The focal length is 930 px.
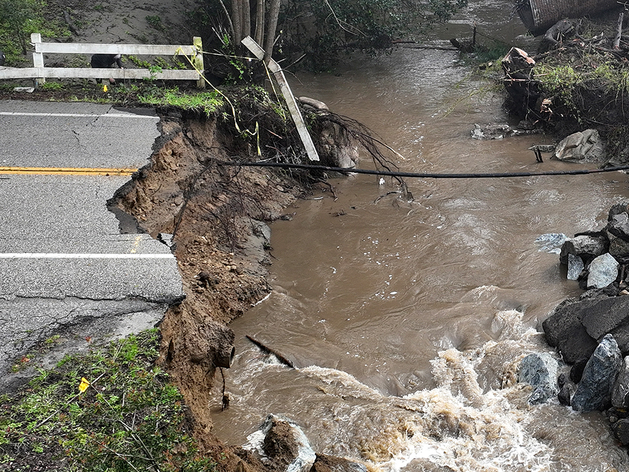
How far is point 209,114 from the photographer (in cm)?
1355

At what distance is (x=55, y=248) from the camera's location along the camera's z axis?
374 inches

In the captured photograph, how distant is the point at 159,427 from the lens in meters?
6.85

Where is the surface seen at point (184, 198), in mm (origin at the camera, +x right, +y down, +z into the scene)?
(-1574, -471, 11825)

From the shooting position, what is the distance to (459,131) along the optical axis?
17.0 metres

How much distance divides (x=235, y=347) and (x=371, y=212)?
14.0ft

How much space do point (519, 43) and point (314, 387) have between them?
1362 centimetres

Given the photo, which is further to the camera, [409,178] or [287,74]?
[287,74]

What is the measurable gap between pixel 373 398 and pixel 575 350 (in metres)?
2.16

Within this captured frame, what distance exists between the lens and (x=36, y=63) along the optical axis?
14.4 m

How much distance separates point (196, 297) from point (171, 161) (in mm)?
2737

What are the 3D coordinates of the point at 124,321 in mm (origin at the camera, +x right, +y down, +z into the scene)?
(-1566, 710, 8199)

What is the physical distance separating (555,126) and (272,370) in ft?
28.6

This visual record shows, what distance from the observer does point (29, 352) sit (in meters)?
7.78

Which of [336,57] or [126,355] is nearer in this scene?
[126,355]

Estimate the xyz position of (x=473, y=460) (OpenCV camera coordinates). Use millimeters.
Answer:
(1471, 2071, 8558)

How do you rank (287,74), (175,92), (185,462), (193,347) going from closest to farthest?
(185,462)
(193,347)
(175,92)
(287,74)

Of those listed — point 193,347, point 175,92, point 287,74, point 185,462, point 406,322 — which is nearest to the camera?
point 185,462

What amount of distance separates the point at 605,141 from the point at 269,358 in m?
8.02

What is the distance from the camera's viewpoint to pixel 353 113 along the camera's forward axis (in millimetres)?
18065

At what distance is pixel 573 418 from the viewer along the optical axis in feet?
29.4

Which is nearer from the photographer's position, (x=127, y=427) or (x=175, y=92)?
(x=127, y=427)

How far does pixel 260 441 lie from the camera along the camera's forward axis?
8371 mm
